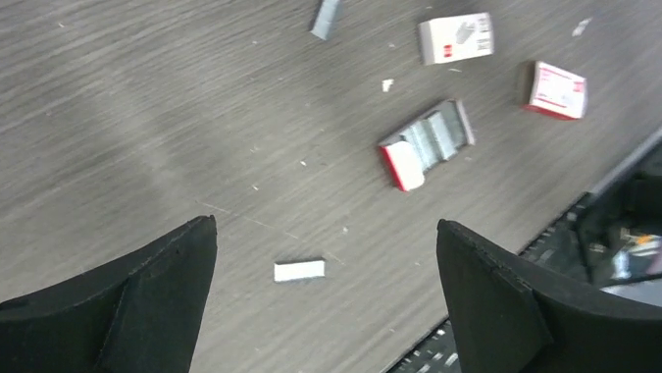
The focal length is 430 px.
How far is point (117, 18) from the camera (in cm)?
21.2
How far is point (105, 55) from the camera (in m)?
0.21
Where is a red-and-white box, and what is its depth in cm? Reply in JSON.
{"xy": [559, 86], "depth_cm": 36.0}
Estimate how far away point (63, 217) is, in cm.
20.9
